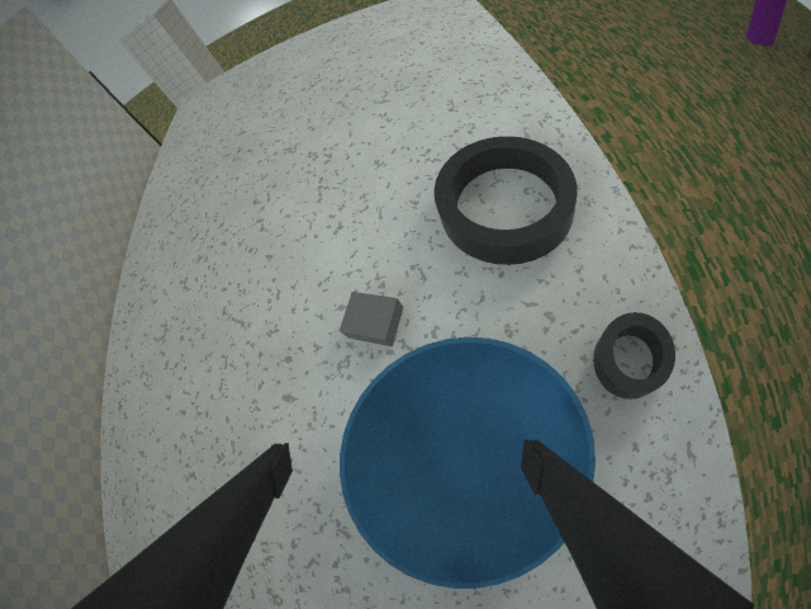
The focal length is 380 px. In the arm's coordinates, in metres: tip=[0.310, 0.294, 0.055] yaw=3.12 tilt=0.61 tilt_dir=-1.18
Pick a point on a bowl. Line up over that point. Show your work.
Bowl: at (459, 461)
Spot straight below the gripper: (435, 459)
Error right in the image ≈ 0.014 m
Error up in the image ≈ -0.002 m
Image right, in the arm's axes = (cos(yaw), sin(yaw)) = (cos(3.12), sin(3.12)) = (-1.000, 0.022)
Image up, in the arm's axes = (-sin(yaw), cos(yaw)) = (-0.022, -1.000)
Move = error right × image right + error up × image up = 0.014 × (-1.000, 0.022) + (-0.002) × (-0.022, -1.000) = (-0.014, 0.002) m
Goal = tip + move = (0.310, 0.294) + (-0.014, 0.002) = (0.296, 0.296) m
Length of the move = √((-0.014)² + 0.002²) = 0.014 m
Lined up before the move (within 0.02 m)? 0.014 < 0.02, so yes
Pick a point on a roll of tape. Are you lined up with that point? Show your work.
Roll of tape: at (515, 240)
Spot straight below the gripper: (435, 459)
Error right in the image ≈ 0.060 m
Error up in the image ≈ 0.127 m
Image right, in the arm's axes = (cos(yaw), sin(yaw)) = (cos(3.12), sin(3.12)) = (-1.000, 0.022)
Image up, in the arm's axes = (-sin(yaw), cos(yaw)) = (-0.022, -1.000)
Move = error right × image right + error up × image up = 0.060 × (-1.000, 0.022) + 0.127 × (-0.022, -1.000) = (-0.063, -0.126) m
Goal = tip + move = (0.310, 0.294) + (-0.063, -0.126) = (0.247, 0.168) m
Length of the move = √((-0.063)² + (-0.126)²) = 0.141 m
Lined up (within 0.02 m)? 0.141 ≥ 0.02, so no
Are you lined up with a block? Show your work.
Block: at (371, 319)
Spot straight below the gripper: (435, 459)
Error right in the image ≈ -0.037 m
Error up in the image ≈ 0.089 m
Image right, in the arm's axes = (cos(yaw), sin(yaw)) = (cos(3.12), sin(3.12)) = (-1.000, 0.022)
Image up, in the arm's axes = (-sin(yaw), cos(yaw)) = (-0.022, -1.000)
Move = error right × image right + error up × image up = -0.037 × (-1.000, 0.022) + 0.089 × (-0.022, -1.000) = (0.035, -0.090) m
Goal = tip + move = (0.310, 0.294) + (0.035, -0.090) = (0.345, 0.204) m
Length of the move = √(0.035² + (-0.090)²) = 0.097 m
Lined up (within 0.02 m)? 0.097 ≥ 0.02, so no
